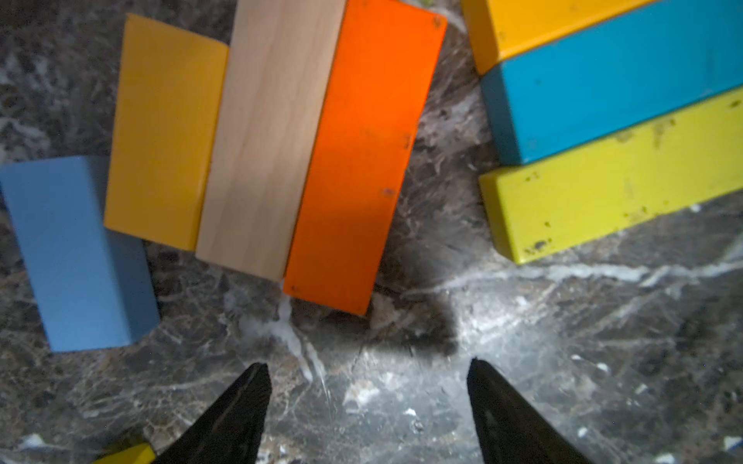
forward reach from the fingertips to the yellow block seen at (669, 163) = 1.7 centimeters
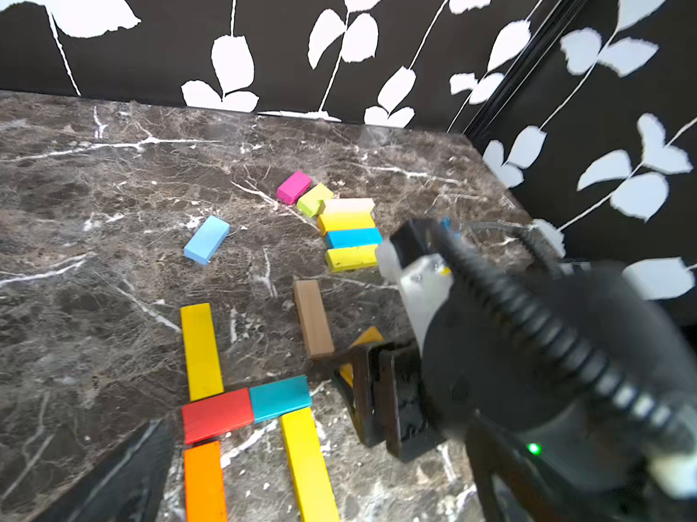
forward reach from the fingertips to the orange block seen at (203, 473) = 8.8 centimeters
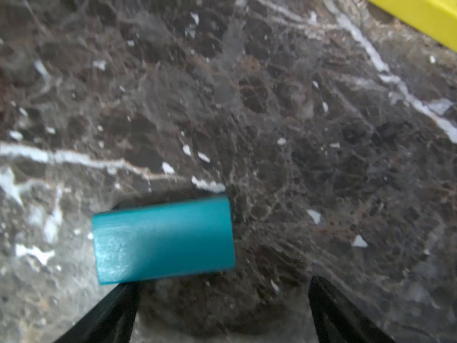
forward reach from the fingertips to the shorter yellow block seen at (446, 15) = 5.5 centimeters
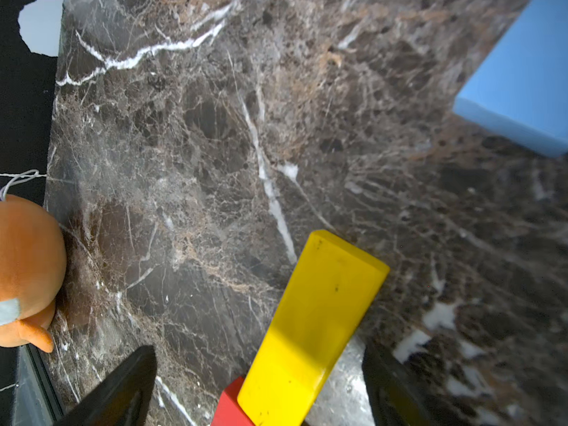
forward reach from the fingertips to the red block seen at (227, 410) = 0.6 centimeters
